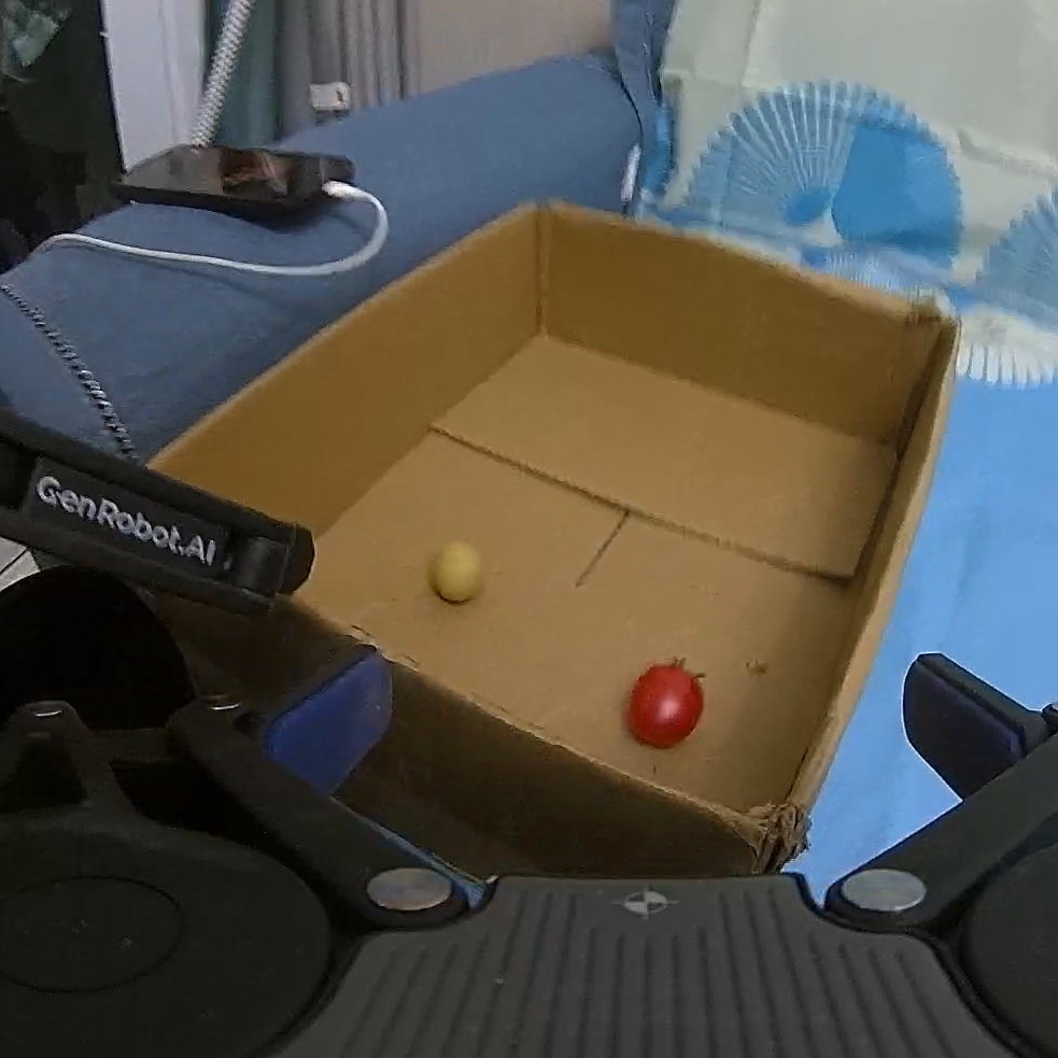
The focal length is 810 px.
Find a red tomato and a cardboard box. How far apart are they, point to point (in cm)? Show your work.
Red tomato: at (664, 710), depth ≈ 31.7 cm
Cardboard box: at (682, 442), depth ≈ 48.7 cm
Difference in the image plane ≈ 11.4 cm
Depth difference = 48.7 − 31.7 = 17.0 cm
Distance = √(difference in the image plane² + depth difference²) = √(11.4² + 17.0²) = 20.5 cm
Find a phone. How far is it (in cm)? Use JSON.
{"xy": [264, 185], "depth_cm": 41.5}
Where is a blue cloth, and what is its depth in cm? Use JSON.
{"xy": [168, 340], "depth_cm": 34.6}
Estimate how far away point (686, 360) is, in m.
0.529
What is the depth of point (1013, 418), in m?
0.582
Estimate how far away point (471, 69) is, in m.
1.052
